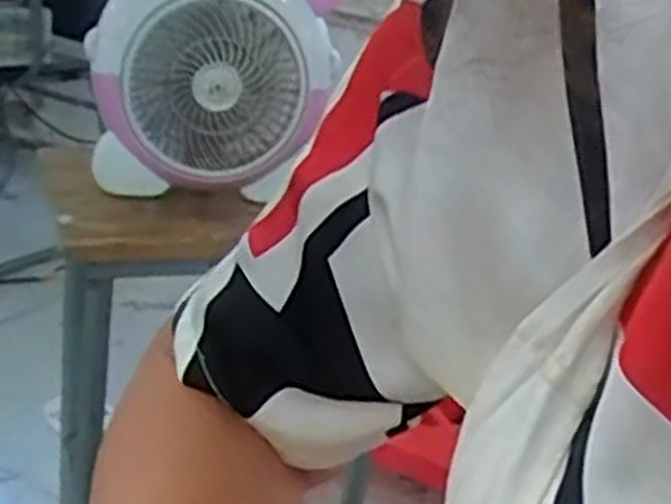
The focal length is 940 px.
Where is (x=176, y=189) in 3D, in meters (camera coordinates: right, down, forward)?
(-0.176, -0.068, 1.028)

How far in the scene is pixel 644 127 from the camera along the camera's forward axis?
0.746 ft

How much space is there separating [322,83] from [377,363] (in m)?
0.715

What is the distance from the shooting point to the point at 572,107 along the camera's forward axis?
24.4 cm

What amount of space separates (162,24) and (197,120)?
0.112 m

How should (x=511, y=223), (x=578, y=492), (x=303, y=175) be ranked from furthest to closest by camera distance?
(x=303, y=175) → (x=511, y=223) → (x=578, y=492)

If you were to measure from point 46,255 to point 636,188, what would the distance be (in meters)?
2.015

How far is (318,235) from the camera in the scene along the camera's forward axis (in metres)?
0.318

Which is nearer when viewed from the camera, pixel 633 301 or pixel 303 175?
pixel 633 301

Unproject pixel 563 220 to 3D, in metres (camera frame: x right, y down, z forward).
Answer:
(0.058, -0.008, 0.244)

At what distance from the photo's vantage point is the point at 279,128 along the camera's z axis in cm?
105.1

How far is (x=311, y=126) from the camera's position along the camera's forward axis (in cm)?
101.1

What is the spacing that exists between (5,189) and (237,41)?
1.651m

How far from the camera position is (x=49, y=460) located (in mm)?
1546

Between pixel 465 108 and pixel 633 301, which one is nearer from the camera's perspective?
pixel 633 301

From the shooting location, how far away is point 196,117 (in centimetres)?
98.3

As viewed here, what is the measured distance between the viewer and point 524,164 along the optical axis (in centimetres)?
24.7

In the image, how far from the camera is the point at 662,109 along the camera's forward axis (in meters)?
0.224

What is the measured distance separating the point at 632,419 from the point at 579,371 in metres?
0.017

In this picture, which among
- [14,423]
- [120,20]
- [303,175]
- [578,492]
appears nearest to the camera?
[578,492]

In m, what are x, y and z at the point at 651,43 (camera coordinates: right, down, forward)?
(0.075, -0.050, 0.229)

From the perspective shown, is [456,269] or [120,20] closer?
[456,269]

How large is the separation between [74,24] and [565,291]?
218.5 cm
